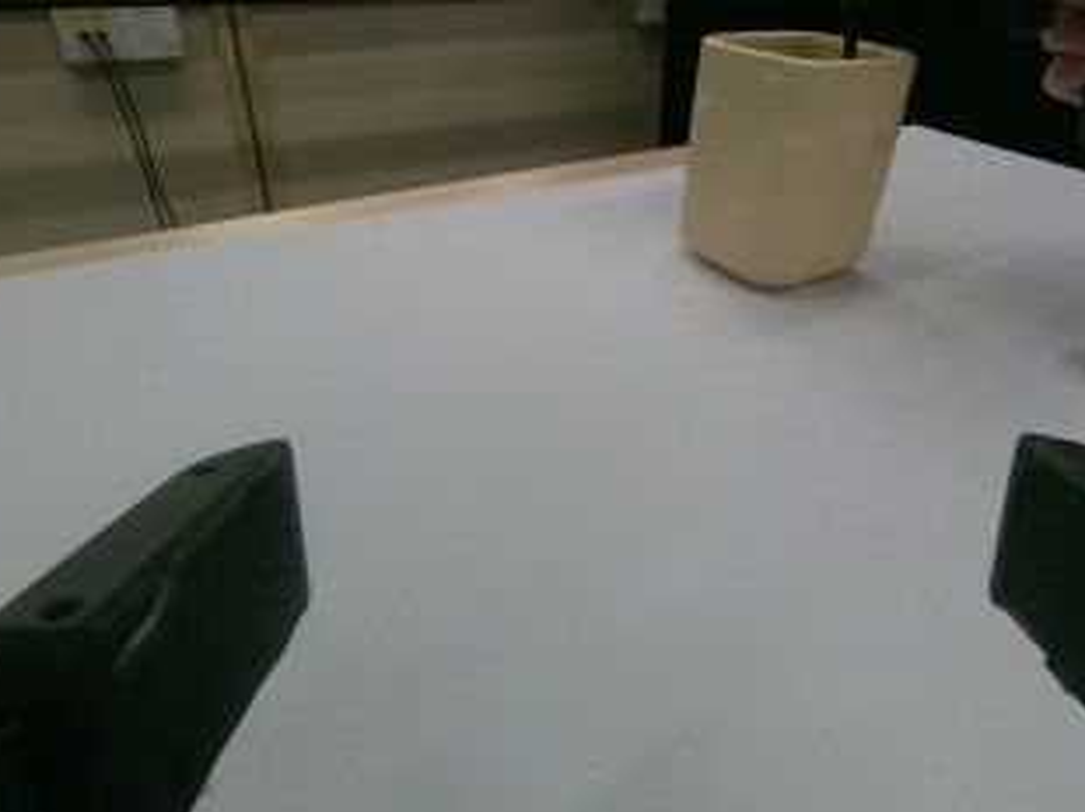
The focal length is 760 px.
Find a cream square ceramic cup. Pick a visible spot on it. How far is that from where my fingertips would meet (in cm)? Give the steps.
Where the fingertips would meet: at (639, 471), depth: about 11.4 cm
Cream square ceramic cup: at (799, 110), depth: about 33.0 cm
Forward = object depth - fingertip depth = 33.0 - 11.4 = 21.6 cm
Right of the fingertips: about 8.8 cm
Down from the fingertips: about -14.3 cm
Total distance = sqrt(forward^2 + right^2 + down^2) = sqrt(21.6^2 + 8.8^2 + (-14.3)^2) = 27.4 cm
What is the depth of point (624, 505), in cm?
24.8
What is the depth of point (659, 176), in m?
0.533
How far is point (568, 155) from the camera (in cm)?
178.2
